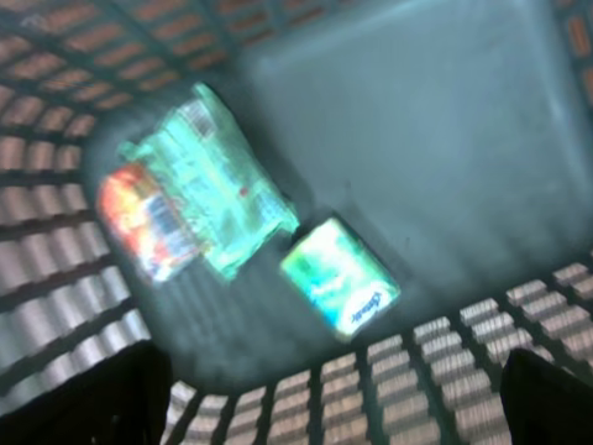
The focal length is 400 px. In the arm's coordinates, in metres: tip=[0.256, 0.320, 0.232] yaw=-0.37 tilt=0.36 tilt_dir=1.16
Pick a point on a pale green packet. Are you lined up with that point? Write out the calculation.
Pale green packet: at (195, 155)
Spot straight below the gripper: (326, 244)
Gap right in the image ≈ -0.093 m
Gap up in the image ≈ 0.062 m
Image right, in the arm's axes = (cos(yaw), sin(yaw)) = (cos(-0.37), sin(-0.37)) = (0.932, -0.362)
Image up, in the arm's axes = (-sin(yaw), cos(yaw)) = (0.362, 0.932)
Move = gap right × image right + gap up × image up = -0.093 × (0.932, -0.362) + 0.062 × (0.362, 0.932) = (-0.064, 0.091) m
Goal = tip + move = (0.256, 0.320) + (-0.064, 0.091) = (0.192, 0.411) m
Distance to move = √((-0.064)² + 0.091²) = 0.111 m
Lined up (within 0.02 m)? 0.111 ≥ 0.02, so no
